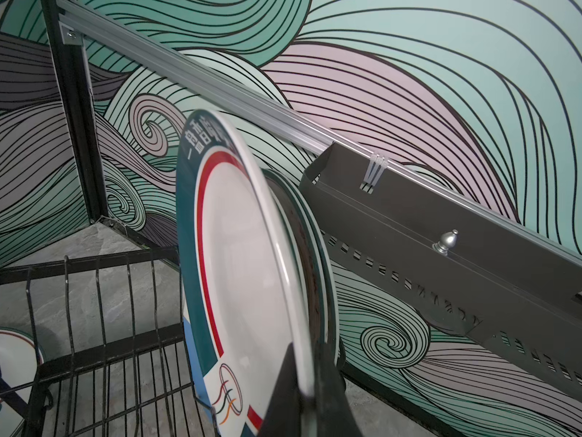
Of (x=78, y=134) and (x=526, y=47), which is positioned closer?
(x=526, y=47)

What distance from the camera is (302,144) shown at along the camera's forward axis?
324 millimetres

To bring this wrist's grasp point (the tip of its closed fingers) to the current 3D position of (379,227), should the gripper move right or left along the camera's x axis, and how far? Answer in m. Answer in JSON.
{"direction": "right", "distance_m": 0.068}

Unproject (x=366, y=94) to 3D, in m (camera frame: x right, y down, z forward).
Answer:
(0.096, -0.146, 0.300)

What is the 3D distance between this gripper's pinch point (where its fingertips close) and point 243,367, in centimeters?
10.4

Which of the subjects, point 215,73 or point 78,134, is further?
point 78,134

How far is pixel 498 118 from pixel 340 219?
0.218 metres

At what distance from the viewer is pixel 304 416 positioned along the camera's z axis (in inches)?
2.76

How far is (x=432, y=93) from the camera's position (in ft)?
0.890

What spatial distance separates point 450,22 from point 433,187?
16.1cm

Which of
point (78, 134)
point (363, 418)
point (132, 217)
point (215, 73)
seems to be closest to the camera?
point (215, 73)

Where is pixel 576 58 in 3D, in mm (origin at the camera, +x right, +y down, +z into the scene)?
(271, -142, 211)

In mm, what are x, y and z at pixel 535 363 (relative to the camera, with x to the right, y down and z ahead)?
(207, 115, 195)

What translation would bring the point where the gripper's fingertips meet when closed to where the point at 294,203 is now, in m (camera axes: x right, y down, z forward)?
(-0.002, -0.059, 0.083)

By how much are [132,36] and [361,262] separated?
0.441 metres

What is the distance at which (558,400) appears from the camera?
0.376 metres

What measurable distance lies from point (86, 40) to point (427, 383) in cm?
85.6

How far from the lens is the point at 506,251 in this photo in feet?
0.898

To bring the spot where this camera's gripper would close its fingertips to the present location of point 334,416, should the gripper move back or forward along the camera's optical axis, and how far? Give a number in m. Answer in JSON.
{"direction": "back", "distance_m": 0.030}

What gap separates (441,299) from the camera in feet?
0.685

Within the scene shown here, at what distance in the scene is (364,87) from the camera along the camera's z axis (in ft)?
0.979

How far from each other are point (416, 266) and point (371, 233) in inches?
1.79

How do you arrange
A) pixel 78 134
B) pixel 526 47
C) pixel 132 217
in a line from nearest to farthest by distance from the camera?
pixel 526 47 → pixel 78 134 → pixel 132 217

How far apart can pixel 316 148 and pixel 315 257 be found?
0.632 ft

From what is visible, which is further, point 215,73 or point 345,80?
point 215,73

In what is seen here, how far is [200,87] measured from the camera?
0.355 m

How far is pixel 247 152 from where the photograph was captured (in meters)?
0.092
